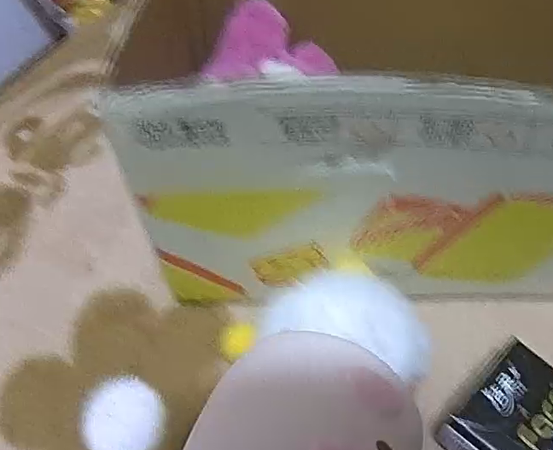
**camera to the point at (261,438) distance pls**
85 millimetres.

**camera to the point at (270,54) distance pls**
240 millimetres.

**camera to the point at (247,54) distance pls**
236 millimetres.

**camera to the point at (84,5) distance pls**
1057 millimetres.

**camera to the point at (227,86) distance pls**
131 millimetres.

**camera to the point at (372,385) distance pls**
97 millimetres.

